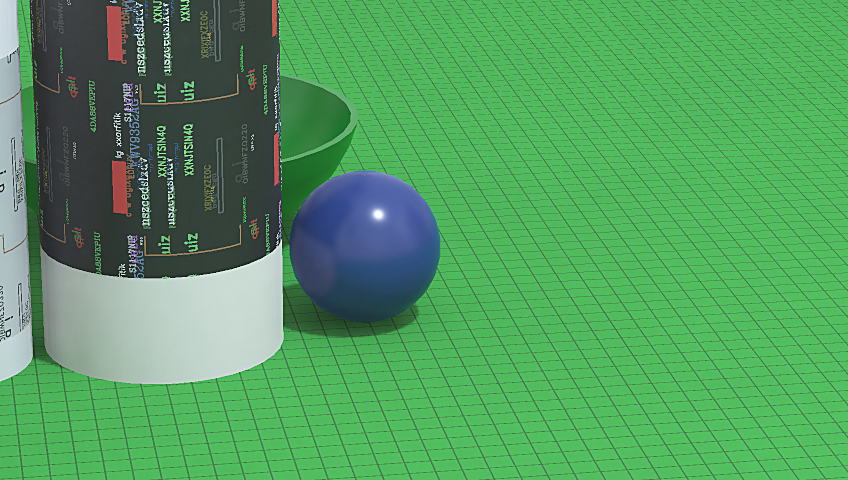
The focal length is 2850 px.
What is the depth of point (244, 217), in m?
1.005
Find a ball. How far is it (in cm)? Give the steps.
Position in the image: (364, 246)
Edges: (311, 193), (418, 299)
Apparent size = sqrt((418 - 311)**2 + (299 - 193)**2) = 151 px
Actual size ~ 5.5 cm
Distance from the camera = focal length * actual size / apparent size = 2850 * 5.5 / 151 = 103.8 cm
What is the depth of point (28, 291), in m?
1.023
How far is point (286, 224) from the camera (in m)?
1.175
